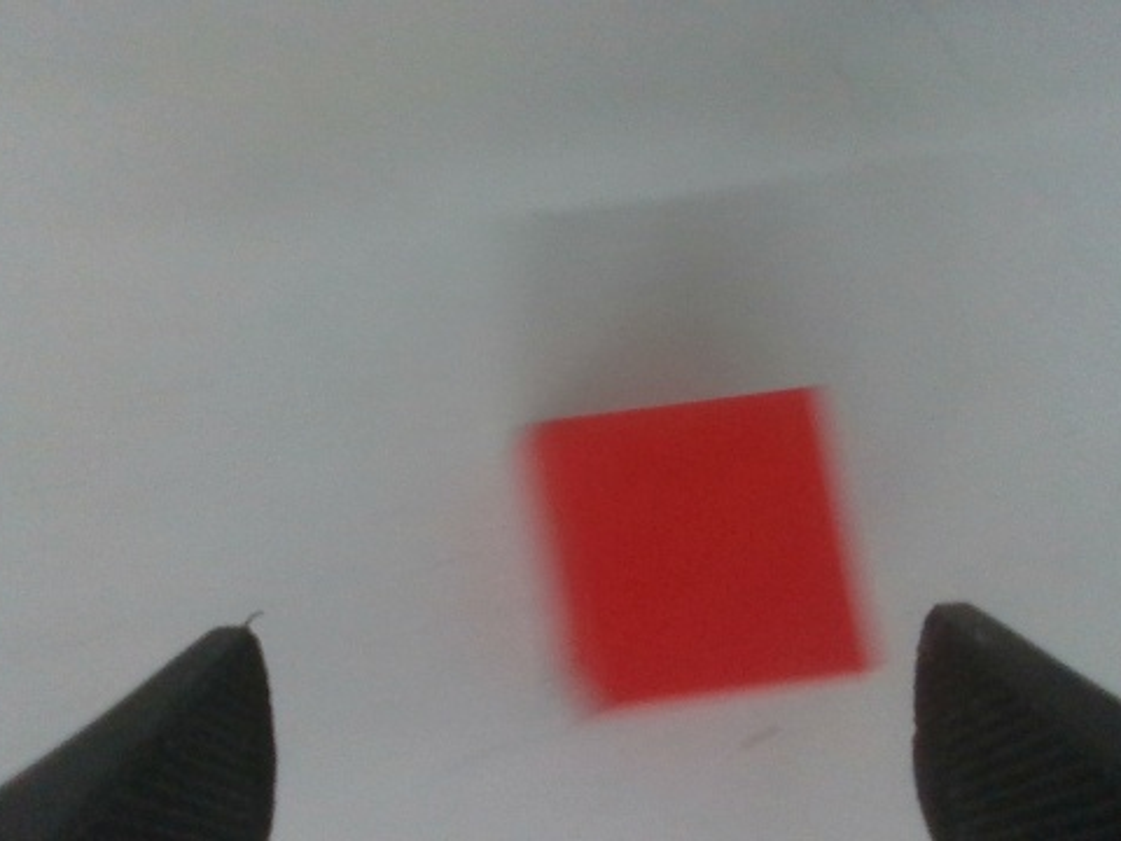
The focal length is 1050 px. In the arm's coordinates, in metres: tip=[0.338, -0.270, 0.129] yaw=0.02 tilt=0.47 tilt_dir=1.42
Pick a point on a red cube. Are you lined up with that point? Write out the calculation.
Red cube: pixel (697, 543)
Going straight down, the gripper lands at: (564, 620)
Gap right in the image ≈ 0.024 m
Gap up in the image ≈ 0.013 m
Image right, in the arm's axes = (cos(yaw), sin(yaw)) = (cos(0.02), sin(0.02)) = (1.000, 0.020)
Image up, in the arm's axes = (-sin(yaw), cos(yaw)) = (-0.020, 1.000)
Move = gap right × image right + gap up × image up = 0.024 × (1.000, 0.020) + 0.013 × (-0.020, 1.000) = (0.024, 0.013) m
Goal = tip + move = (0.338, -0.270) + (0.024, 0.013) = (0.362, -0.257) m
Length of the move = √(0.024² + 0.013²) = 0.027 m
Lined up (within 0.02 m)? 0.027 ≥ 0.02, so no
